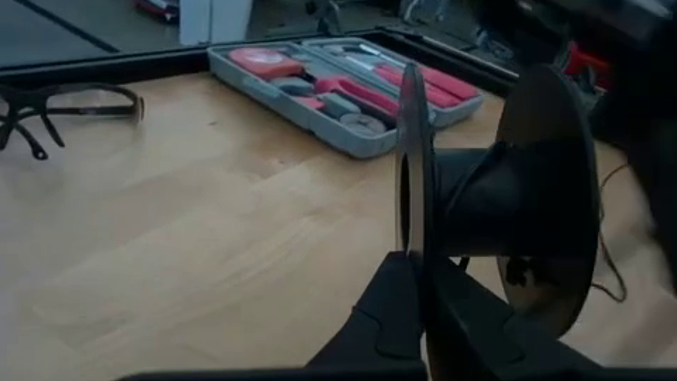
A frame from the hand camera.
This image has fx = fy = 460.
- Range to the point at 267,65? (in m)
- Its depth is about 0.446 meters.
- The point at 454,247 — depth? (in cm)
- The depth is 12.3 centimeters.
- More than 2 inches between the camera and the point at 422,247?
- Yes.
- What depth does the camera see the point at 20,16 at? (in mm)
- Approximately 2519 millimeters.
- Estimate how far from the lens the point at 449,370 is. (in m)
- It's roughly 0.080 meters from the lens.
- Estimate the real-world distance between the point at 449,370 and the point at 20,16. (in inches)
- Looks like 121.6 inches.
